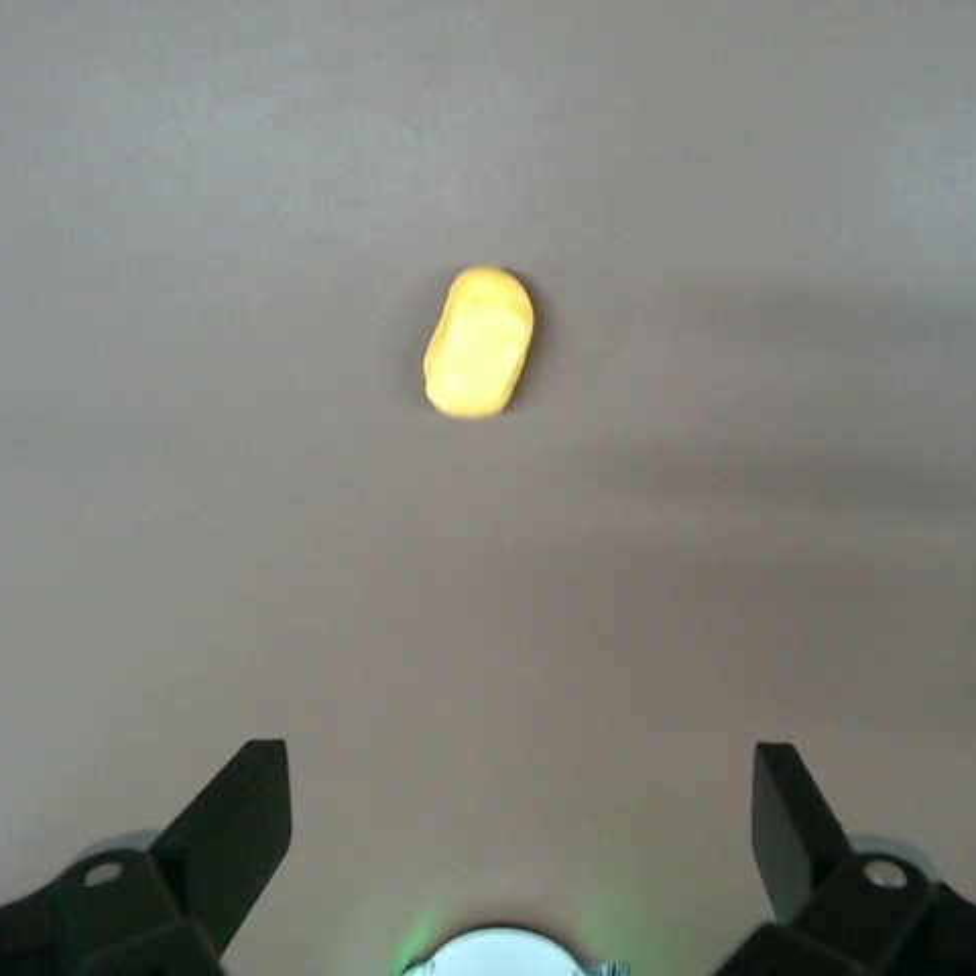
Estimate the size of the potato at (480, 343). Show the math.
Actual span ≈ 9.5 cm
Edges: (452, 418), (509, 270)
Span in the image = √((509 - 452)² + (418 - 270)²) = 159 px
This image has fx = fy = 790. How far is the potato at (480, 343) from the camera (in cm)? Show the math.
Distance = focal length · actual span / span in the image = 790 · 9.5 / 159 = 47.2 cm
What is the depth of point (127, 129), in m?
0.47
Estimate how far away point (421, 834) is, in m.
0.64
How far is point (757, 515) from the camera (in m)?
0.54
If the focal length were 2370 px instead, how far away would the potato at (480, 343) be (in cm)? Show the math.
Distance = focal length · actual span / span in the image = 2370 · 9.5 / 159 = 141.6 cm
